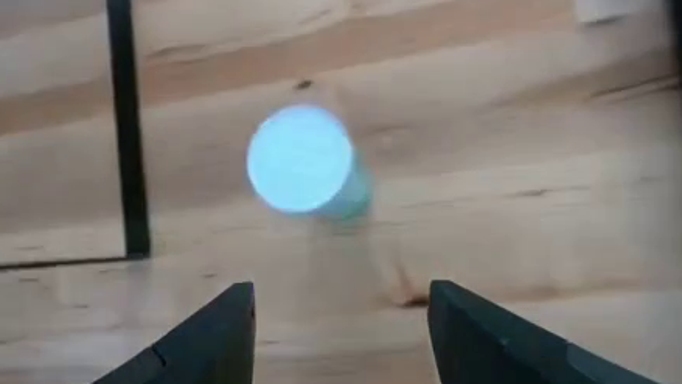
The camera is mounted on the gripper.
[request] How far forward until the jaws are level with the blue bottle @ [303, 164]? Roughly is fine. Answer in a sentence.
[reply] The fingertips would draw level with the blue bottle @ [303, 164] after a forward move of 24mm.
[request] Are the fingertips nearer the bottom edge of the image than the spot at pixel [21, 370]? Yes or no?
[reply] No.
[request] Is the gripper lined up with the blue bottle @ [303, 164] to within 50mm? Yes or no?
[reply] yes
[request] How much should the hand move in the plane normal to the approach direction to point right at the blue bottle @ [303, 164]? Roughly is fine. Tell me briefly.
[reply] It's 10mm to the left and 24mm up.
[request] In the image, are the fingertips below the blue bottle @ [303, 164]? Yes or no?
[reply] Yes.
